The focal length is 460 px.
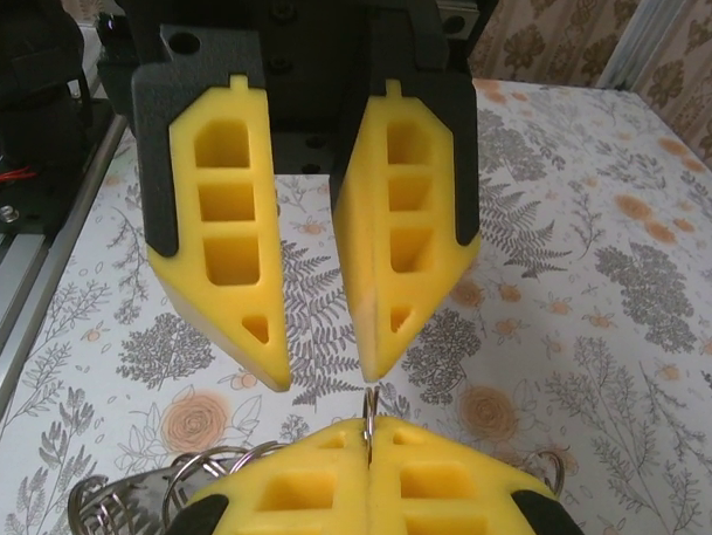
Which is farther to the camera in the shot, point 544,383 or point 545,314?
point 545,314

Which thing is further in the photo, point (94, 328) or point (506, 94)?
point (506, 94)

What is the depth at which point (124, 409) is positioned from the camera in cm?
28.8

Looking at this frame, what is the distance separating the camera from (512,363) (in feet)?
1.130

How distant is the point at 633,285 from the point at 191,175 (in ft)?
1.433

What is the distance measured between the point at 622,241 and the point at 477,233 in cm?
42.5

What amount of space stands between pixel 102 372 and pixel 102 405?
0.078 feet

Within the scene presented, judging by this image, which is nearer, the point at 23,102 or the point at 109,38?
the point at 109,38

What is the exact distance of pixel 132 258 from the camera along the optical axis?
1.209 ft

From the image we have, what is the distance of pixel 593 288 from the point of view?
0.407 meters

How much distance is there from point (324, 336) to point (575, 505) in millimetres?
197

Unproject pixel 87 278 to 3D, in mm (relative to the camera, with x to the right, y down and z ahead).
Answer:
(-206, 8, 350)

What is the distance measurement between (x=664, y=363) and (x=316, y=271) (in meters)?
0.293

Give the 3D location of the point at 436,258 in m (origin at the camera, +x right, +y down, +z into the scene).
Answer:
(0.018, -0.002, 0.104)

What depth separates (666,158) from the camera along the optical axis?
576mm

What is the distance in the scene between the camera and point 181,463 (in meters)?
0.270

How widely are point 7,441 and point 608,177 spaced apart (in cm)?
60.3

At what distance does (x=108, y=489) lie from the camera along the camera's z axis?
0.827ft

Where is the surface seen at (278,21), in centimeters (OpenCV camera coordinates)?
(-1.8, -5.8, 10.7)

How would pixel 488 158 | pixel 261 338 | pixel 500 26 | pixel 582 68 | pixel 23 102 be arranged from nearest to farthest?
pixel 261 338
pixel 23 102
pixel 488 158
pixel 500 26
pixel 582 68

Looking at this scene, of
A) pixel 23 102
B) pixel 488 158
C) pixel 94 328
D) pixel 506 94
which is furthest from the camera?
pixel 506 94

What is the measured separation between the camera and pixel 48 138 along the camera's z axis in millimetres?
393

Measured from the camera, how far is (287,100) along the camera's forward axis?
0.130 meters
